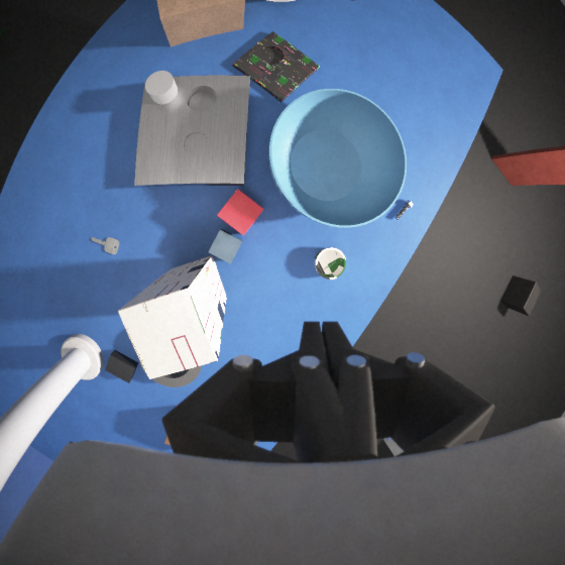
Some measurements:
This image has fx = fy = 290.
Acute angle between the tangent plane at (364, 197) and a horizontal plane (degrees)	49
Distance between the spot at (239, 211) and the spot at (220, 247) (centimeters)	6.1
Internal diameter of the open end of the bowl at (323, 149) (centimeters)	20.1
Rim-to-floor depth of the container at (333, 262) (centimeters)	1.9
